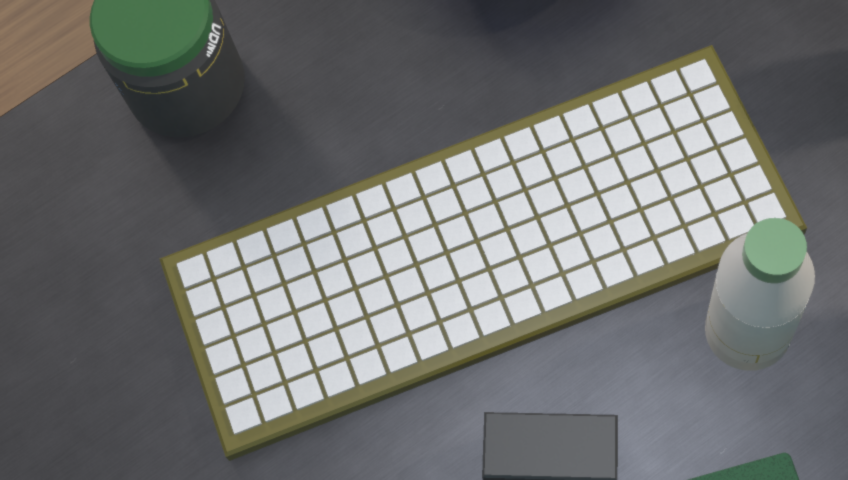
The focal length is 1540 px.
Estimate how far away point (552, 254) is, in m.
0.893
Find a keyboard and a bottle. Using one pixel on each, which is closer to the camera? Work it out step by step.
Keyboard: at (472, 250), depth ≈ 89.5 cm
Bottle: at (759, 295), depth ≈ 77.4 cm
Depths: 77.4 < 89.5
Answer: bottle
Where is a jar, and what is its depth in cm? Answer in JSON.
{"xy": [169, 62], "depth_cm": 87.4}
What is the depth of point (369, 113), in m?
0.953
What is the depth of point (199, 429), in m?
0.890
